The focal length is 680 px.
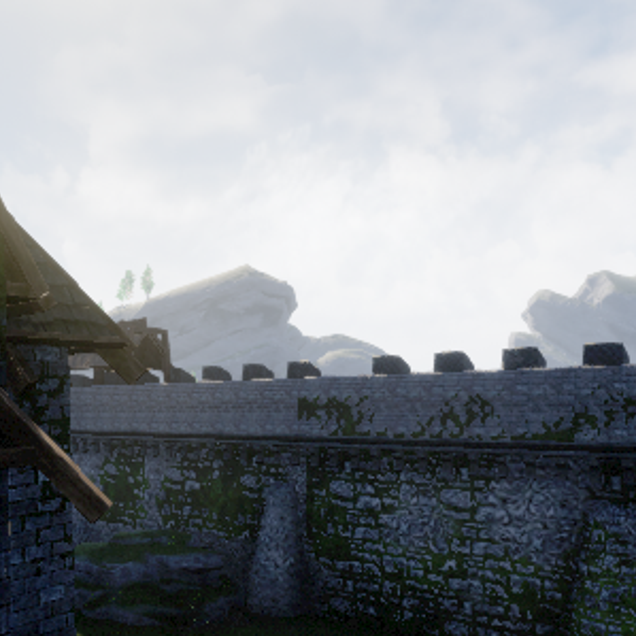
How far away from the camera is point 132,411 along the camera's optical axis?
35.3m

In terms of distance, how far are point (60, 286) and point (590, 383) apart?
19539 millimetres

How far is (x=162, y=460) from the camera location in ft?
113

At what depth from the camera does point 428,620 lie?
2604 cm

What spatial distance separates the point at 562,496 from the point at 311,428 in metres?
10.1

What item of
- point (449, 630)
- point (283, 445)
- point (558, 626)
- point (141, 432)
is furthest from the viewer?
point (141, 432)

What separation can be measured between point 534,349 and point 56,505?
2401 cm

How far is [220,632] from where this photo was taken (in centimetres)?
2571

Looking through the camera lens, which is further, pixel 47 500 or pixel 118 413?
pixel 118 413

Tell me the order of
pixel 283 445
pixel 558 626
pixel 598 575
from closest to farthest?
pixel 598 575
pixel 558 626
pixel 283 445

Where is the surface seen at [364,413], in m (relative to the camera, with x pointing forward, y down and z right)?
(27.83, 4.01, 1.77)

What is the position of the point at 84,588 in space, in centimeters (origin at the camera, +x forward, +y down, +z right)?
(2773, 1194, -1031)

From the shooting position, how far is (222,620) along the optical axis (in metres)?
26.8

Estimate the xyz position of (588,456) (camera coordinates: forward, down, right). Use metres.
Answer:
(23.37, 4.69, 8.70)

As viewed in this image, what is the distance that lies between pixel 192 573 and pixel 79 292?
23.3 metres

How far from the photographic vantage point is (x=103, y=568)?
27.9 meters

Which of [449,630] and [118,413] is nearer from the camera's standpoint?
[449,630]

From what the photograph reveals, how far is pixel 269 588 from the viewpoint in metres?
28.2

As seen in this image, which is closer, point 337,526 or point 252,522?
point 337,526

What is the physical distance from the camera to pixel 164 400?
1341 inches

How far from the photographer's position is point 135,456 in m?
35.7

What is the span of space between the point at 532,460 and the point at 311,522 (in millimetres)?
9925

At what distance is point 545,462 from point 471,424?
2.77 meters
